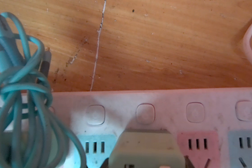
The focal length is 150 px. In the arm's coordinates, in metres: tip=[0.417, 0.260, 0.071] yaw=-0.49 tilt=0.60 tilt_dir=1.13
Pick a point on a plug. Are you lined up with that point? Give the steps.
Plug: at (146, 165)
Spot straight below the gripper: (144, 164)
Error right in the image ≈ 0.001 m
Error up in the image ≈ 0.006 m
Image right, in the arm's axes = (cos(yaw), sin(yaw)) = (cos(-0.49), sin(-0.49)) = (0.882, -0.471)
Image up, in the arm's axes = (-sin(yaw), cos(yaw)) = (0.471, 0.882)
Move = error right × image right + error up × image up = 0.001 × (0.882, -0.471) + 0.006 × (0.471, 0.882) = (0.004, 0.005) m
Goal = tip + move = (0.417, 0.260) + (0.004, 0.005) = (0.421, 0.265) m
Length of the move = √(0.004² + 0.005²) = 0.006 m
Lined up (within 0.02 m)? 0.006 < 0.02, so yes
